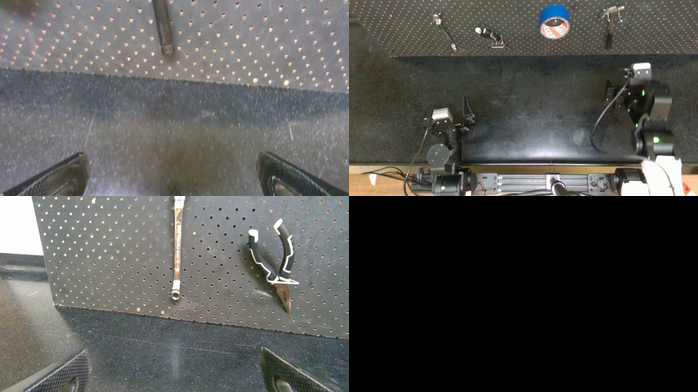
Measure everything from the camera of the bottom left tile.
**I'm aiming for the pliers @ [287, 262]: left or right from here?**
right

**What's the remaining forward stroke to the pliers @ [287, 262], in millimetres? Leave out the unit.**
204

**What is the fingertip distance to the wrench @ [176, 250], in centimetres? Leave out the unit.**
24.4

